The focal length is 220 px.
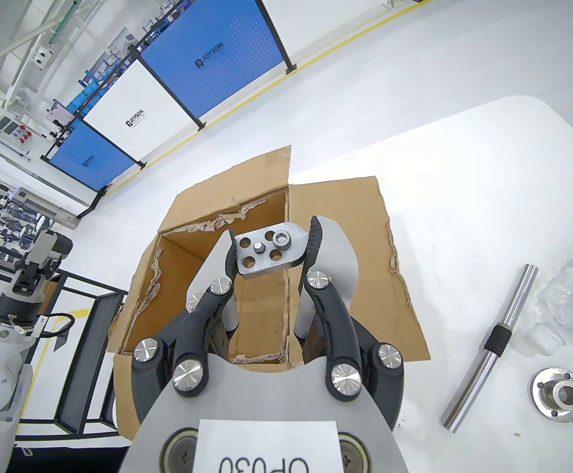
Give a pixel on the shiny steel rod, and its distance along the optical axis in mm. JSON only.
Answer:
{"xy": [493, 341], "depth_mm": 226}

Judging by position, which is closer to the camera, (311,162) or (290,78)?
(311,162)

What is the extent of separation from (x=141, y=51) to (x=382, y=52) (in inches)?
99.24

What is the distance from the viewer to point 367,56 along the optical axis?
1.815 m

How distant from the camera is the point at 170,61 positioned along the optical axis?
7.785 feet

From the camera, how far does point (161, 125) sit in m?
2.974

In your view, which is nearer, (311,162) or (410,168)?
(410,168)

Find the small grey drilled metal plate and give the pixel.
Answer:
(262, 264)

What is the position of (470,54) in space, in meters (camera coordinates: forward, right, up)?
(1.239, 1.320, 1.160)

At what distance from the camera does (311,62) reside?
7.548 ft

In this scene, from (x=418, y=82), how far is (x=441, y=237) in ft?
5.301

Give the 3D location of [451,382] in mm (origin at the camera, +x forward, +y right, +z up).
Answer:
(239, 219, -189)

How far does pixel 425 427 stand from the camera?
230 millimetres

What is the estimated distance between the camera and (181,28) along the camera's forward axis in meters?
2.119

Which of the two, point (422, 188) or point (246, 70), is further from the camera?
point (246, 70)

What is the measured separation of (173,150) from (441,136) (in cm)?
340.9

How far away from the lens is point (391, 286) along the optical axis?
0.718 feet

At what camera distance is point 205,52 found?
230.0 cm

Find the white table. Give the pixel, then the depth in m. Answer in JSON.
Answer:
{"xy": [470, 179], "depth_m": 0.339}

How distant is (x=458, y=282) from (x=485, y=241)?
0.076m
